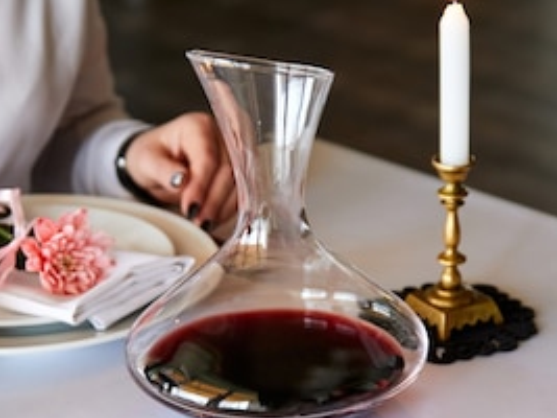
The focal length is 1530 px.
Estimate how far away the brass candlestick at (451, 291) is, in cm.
133.0
